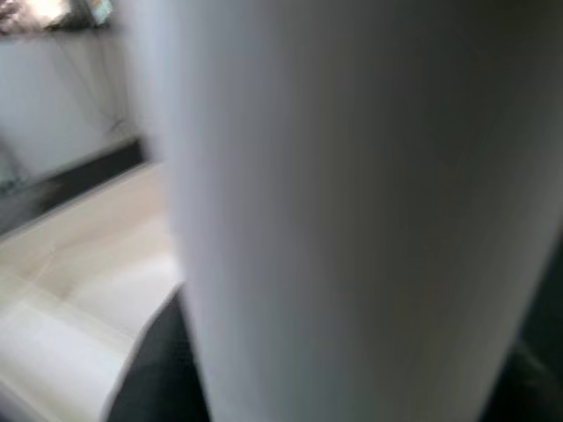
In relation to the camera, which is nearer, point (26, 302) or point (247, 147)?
point (247, 147)

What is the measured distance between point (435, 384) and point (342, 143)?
4.6 cm

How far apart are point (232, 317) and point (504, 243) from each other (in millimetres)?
43

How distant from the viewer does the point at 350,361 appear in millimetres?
57

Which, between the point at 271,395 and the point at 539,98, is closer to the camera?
the point at 539,98

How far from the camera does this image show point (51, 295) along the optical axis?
26.8 cm

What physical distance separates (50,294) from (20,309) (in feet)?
0.07

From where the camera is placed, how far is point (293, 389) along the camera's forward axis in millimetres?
61

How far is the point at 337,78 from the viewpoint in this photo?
0.04 metres

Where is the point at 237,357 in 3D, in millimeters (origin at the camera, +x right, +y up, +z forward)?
(-8, -26, 61)

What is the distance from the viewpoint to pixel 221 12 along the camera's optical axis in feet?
0.13

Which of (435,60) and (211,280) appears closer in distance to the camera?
(435,60)

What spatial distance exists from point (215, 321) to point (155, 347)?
0.043 ft

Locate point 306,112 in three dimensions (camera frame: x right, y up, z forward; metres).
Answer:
(0.003, 0.011, 0.042)

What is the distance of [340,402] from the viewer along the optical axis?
6.1cm

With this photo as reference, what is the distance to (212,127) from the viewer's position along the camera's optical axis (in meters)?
0.05

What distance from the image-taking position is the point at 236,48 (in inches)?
1.65

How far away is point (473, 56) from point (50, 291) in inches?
12.44

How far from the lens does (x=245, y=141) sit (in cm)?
4.6

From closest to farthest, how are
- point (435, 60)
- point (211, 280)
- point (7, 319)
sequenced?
point (435, 60) < point (211, 280) < point (7, 319)

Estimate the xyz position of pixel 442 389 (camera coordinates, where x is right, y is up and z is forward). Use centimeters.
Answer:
(2.7, -3.1, 6.1)

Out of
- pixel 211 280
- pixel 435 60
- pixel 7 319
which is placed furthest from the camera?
pixel 7 319
